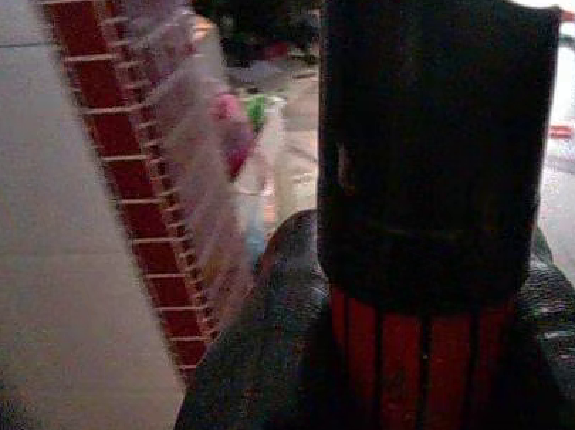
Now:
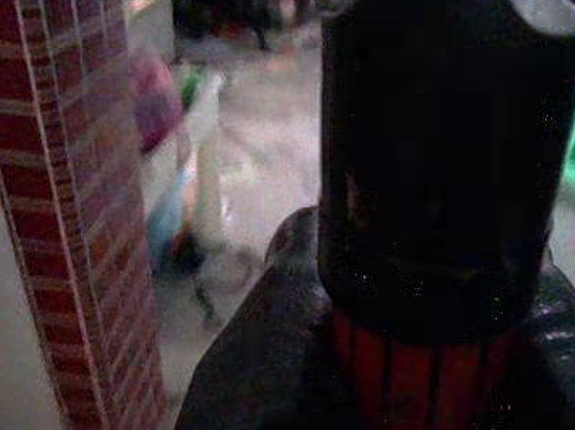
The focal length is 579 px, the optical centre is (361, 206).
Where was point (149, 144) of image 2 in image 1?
[234, 170]
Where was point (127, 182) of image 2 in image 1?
[223, 207]
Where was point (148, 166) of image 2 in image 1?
[236, 191]
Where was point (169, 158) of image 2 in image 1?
[251, 181]
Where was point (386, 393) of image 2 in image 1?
on the gripper
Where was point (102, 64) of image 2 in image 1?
[188, 106]
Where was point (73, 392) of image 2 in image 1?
hidden
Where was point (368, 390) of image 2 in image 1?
on the gripper
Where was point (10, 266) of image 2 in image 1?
[139, 299]
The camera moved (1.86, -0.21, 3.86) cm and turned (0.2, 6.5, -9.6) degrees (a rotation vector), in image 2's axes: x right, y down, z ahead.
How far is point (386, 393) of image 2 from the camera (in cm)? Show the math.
Same point in image 1: it moves with the camera, so can't triangulate
Estimated depth ≈ 6.4 cm
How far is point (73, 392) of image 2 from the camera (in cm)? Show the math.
Same point in image 1: hidden, so can't triangulate
Estimated depth ≈ 69.3 cm
